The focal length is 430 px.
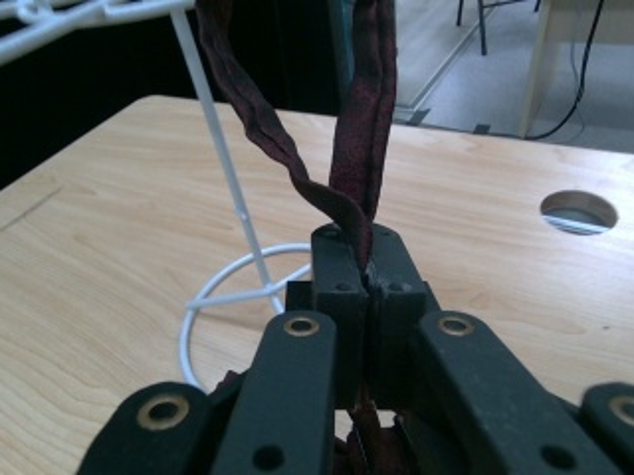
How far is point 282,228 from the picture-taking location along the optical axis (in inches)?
13.65

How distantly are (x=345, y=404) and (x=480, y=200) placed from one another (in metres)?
0.281

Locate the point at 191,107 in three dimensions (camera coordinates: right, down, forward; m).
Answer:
(-0.159, -0.165, 0.546)

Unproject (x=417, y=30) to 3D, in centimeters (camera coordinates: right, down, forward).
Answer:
(55.3, -114.1, 235.9)

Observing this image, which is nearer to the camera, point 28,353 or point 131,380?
point 131,380

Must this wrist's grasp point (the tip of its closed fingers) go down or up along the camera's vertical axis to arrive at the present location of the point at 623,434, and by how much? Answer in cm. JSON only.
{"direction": "down", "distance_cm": 1.8}

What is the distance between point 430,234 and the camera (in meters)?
0.315

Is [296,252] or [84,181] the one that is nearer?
[296,252]

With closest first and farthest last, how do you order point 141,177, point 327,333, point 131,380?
1. point 327,333
2. point 131,380
3. point 141,177

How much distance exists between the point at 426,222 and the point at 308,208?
9.7cm

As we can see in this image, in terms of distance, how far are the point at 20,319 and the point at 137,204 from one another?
0.448 feet

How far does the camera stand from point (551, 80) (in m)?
1.594

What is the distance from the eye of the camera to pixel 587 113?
60.33 inches

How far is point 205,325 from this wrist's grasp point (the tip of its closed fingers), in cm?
20.4

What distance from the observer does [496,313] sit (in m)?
0.259

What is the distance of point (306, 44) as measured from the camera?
1.458 meters

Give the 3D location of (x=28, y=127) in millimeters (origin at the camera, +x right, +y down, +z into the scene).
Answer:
(-540, -206, 803)

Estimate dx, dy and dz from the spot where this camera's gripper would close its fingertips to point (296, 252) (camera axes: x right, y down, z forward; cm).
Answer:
(-2.5, 0.5, 21.3)

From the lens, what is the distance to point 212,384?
256mm

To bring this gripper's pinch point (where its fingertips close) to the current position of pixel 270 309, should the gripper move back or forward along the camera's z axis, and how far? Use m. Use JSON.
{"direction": "forward", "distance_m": 0.176}

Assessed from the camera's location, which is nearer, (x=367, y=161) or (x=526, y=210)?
(x=367, y=161)

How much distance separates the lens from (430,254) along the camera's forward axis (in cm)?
30.2

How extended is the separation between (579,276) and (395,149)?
193mm

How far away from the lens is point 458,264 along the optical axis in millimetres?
291

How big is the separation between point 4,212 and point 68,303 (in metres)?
0.192

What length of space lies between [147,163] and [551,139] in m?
1.425

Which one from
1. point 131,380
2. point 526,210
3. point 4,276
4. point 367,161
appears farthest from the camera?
point 4,276
